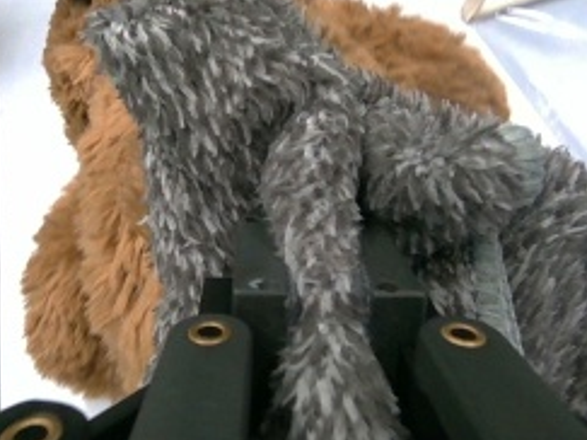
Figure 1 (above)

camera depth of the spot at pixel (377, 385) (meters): 0.07
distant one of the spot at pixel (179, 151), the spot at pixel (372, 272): spot at pixel (179, 151)
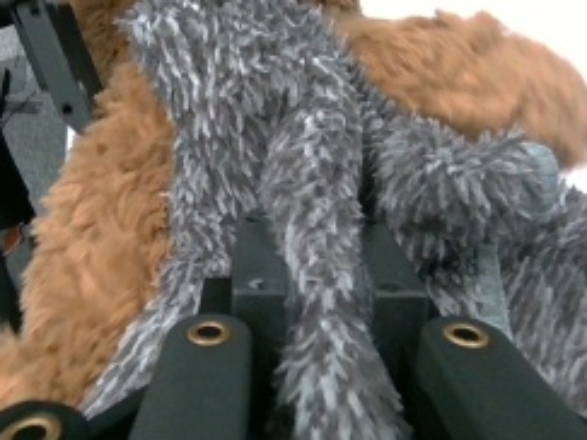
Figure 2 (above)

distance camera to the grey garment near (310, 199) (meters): 0.08
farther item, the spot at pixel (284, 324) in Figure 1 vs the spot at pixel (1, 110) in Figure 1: spot at pixel (1, 110) in Figure 1
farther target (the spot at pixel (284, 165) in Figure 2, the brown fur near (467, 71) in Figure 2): brown fur near (467, 71) in Figure 2
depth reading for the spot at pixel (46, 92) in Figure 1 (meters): 0.33
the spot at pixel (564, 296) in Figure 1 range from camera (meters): 0.10
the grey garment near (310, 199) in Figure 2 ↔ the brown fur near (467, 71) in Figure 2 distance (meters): 0.08
